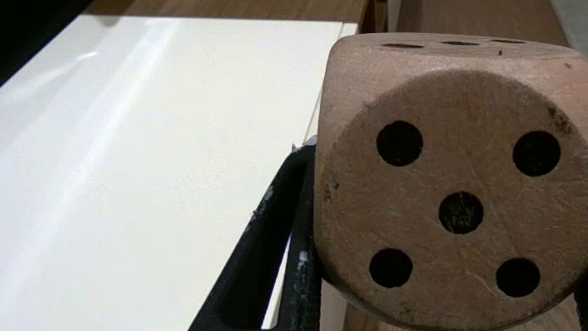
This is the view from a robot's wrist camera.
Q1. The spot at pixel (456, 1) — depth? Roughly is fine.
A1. Somewhere near 63 inches.

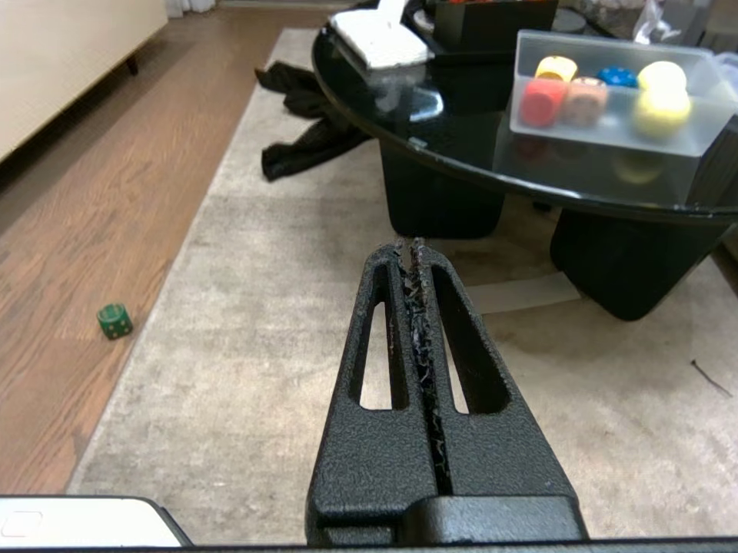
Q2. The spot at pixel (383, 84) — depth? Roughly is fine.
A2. Somewhere near 30 inches.

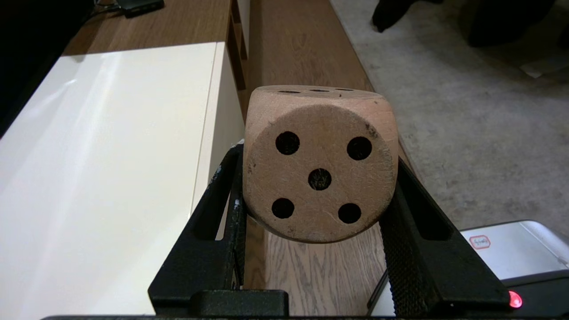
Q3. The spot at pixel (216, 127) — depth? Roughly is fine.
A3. Somewhere near 19 inches.

